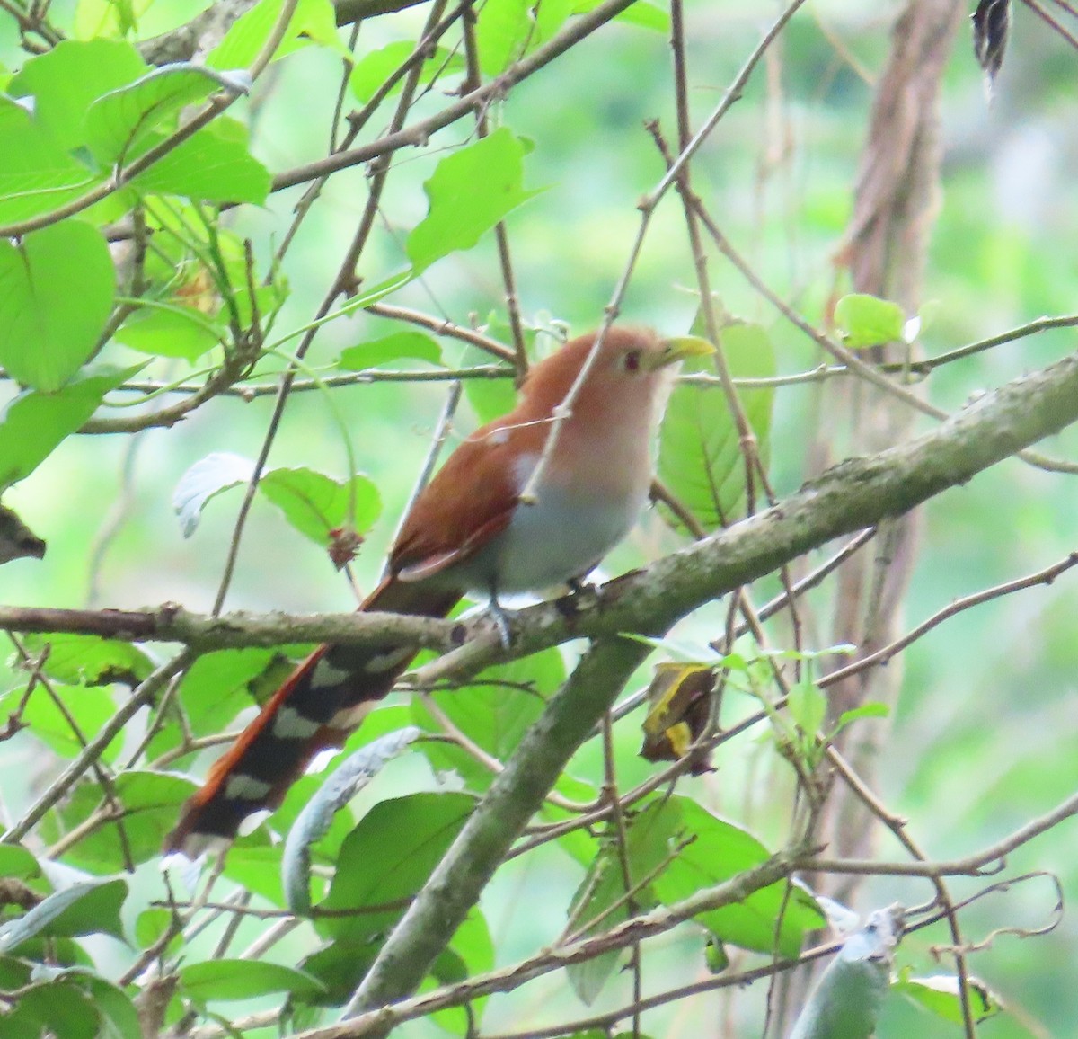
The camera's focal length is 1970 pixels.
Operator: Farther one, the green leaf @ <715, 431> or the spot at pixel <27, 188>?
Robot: green leaf @ <715, 431>
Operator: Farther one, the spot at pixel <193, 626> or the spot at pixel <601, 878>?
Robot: spot at pixel <601, 878>
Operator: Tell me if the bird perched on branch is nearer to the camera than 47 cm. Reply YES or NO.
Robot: NO
